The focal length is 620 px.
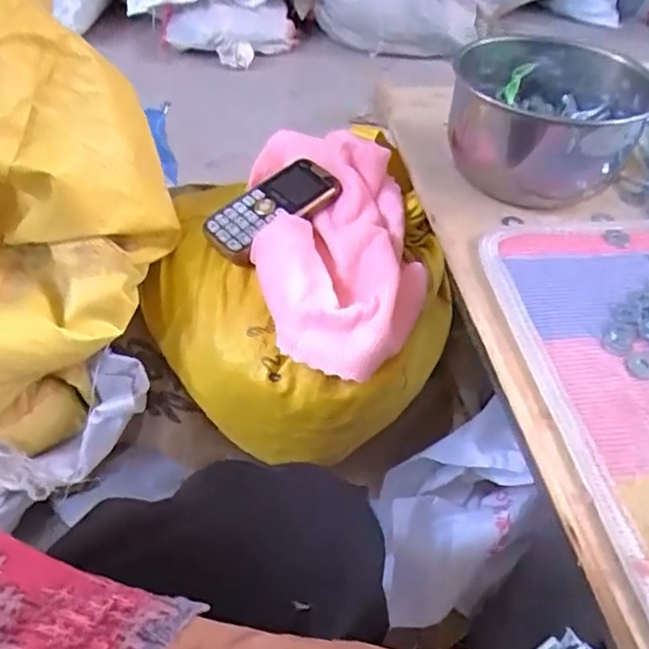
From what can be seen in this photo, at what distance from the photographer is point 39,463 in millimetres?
559

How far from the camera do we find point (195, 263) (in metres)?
0.549

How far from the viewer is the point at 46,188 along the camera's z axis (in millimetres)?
466

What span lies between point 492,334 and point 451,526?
0.267 metres

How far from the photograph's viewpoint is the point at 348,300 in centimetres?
51.1

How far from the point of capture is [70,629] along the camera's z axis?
0.273 metres

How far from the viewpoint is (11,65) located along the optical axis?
1.420ft

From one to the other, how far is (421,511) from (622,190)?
1.181ft

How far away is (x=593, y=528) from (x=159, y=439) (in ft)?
1.339

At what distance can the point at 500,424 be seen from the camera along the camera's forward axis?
0.551 metres

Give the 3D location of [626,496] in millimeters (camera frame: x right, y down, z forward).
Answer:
(161, 91, 328)

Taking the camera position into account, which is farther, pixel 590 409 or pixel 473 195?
pixel 473 195

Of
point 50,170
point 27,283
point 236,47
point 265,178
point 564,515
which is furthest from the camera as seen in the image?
point 236,47

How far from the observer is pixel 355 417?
20.91 inches

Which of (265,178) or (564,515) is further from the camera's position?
(265,178)

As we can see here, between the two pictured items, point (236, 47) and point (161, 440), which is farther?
point (236, 47)

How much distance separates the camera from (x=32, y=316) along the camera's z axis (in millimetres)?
476

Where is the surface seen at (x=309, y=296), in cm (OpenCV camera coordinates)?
(-1.2, -2.3, 49.9)

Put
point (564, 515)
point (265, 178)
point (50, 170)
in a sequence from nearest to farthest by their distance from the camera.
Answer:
1. point (564, 515)
2. point (50, 170)
3. point (265, 178)

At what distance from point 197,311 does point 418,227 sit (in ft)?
0.743

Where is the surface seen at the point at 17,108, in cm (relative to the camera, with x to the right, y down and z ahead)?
(-22.1, -15.6, 44.4)

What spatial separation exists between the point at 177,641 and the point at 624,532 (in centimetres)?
22.2

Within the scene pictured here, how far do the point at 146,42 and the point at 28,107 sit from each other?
1.514 meters
